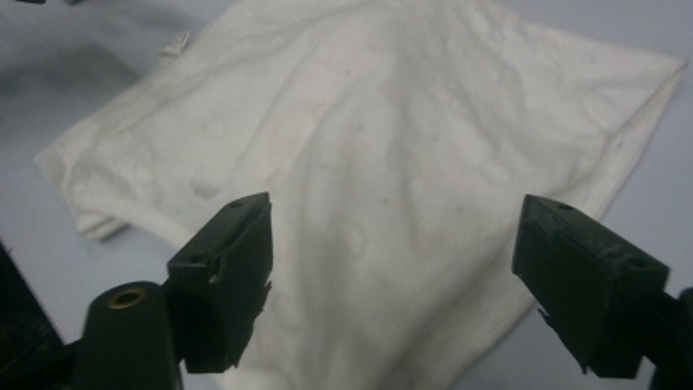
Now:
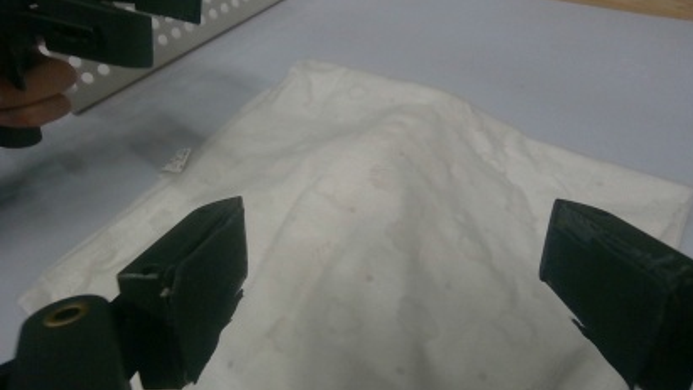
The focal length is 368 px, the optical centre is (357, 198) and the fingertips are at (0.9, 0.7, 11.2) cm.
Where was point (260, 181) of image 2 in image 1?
[258, 55]
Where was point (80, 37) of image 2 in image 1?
out of view
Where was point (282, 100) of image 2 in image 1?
out of view
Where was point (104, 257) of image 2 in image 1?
[109, 124]
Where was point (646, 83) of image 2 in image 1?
out of view
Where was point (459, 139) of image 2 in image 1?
[457, 17]
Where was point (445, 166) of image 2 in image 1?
[442, 42]
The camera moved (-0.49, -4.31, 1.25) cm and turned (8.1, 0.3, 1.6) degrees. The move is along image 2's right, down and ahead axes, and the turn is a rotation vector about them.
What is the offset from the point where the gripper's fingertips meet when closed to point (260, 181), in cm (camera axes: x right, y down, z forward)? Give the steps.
In image 1: (258, 55)
Lens distortion: small
With the camera's turn undone = (258, 55) rotated by (-8.1, -0.3, -1.6) degrees = (257, 115)
Shift in y = 115 − 181 = -66 px
Pixels from centre = 115 − 198 = -83 px
Depth = (focal length × move down − pixels from centre × move ahead) ÷ shift = (368 × (-4.31) − (-83) × 1.25) ÷ (-66) = (-1586.08 − (-103.75)) ÷ (-66) = -1482.33 ÷ (-66) = 22.5 cm
Right of the camera = (x − centre x) × depth ÷ focal length = (260 − 357) × 22.5 ÷ 368 = -5.9 cm
Down from the camera = (y − centre y) × depth ÷ focal length = (181 − 198) × 22.5 ÷ 368 = -1.0 cm
Offset = (right, down, depth) − fingertips = (-5.9, -1.0, 22.5) − (0.9, 0.7, 11.2) = (-6.8, -1.7, 11.3) cm
Between the fingers? no
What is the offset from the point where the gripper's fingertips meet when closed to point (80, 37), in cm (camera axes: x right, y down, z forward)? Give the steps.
In image 1: out of view, so can't triangulate
Estimated depth ≈ 19.3 cm
Right of the camera ≈ -14.7 cm
Down from the camera ≈ -8.5 cm
Offset = (right, down, depth) − fingertips = (-14.7, -8.5, 19.3) − (0.9, 0.7, 11.2) = (-15.6, -9.2, 8.1) cm
Between the fingers? no
